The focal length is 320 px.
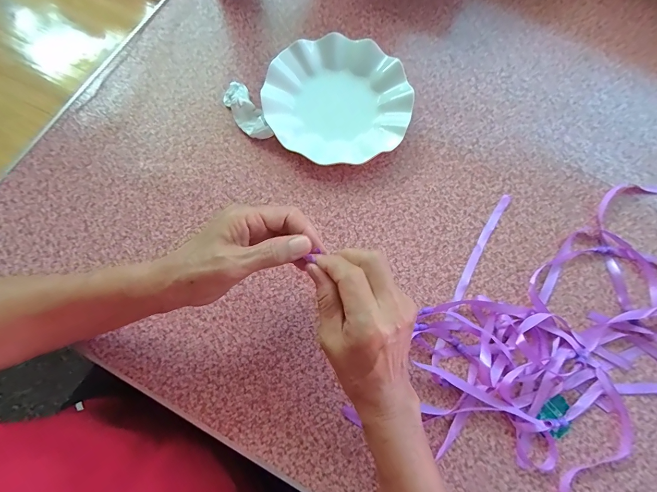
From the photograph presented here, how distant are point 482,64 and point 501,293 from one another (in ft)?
1.04

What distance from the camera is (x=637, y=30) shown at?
1.540ft

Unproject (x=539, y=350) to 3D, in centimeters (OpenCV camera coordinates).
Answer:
(22.5, 11.2, 34.3)

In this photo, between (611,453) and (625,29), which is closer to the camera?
(611,453)

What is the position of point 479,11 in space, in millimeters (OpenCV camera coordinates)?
(221, -344, 471)

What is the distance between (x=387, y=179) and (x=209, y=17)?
34.3cm

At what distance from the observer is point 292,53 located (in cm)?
41.6

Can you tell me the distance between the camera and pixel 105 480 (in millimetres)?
230

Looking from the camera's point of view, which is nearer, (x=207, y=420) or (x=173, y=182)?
(x=207, y=420)

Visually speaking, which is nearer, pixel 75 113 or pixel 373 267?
pixel 373 267

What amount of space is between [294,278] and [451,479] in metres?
0.26

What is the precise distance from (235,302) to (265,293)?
3.4 cm

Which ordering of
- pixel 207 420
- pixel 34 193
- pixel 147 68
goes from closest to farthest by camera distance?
1. pixel 207 420
2. pixel 34 193
3. pixel 147 68

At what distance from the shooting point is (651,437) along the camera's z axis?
1.098 feet

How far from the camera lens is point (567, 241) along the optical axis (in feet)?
1.26

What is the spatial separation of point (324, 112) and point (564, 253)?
34.0 cm

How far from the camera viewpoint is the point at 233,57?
0.44 meters

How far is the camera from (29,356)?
0.949 ft

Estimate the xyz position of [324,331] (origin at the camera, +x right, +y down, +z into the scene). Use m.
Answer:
(-0.003, 0.068, 0.257)

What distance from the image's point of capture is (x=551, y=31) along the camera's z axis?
18.36 inches

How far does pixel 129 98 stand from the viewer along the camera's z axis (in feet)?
1.38

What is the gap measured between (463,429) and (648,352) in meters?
0.23

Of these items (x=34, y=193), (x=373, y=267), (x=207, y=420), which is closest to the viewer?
(x=373, y=267)
